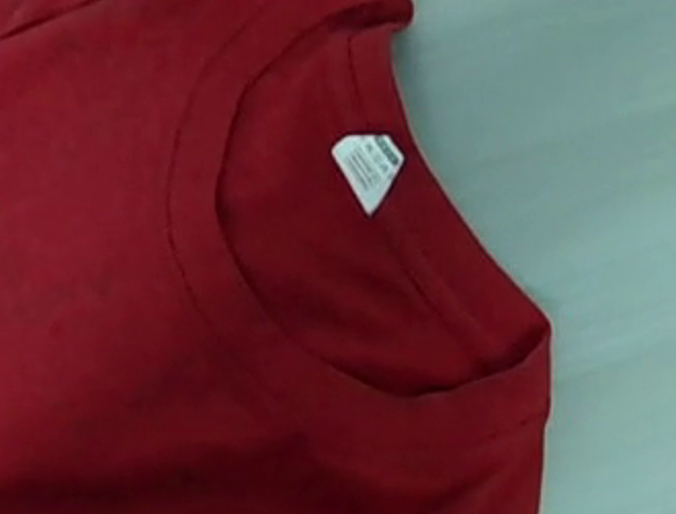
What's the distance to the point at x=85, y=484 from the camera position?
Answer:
0.296 m
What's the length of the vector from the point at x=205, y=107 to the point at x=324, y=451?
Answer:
0.133 m
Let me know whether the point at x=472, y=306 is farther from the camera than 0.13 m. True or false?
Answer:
true
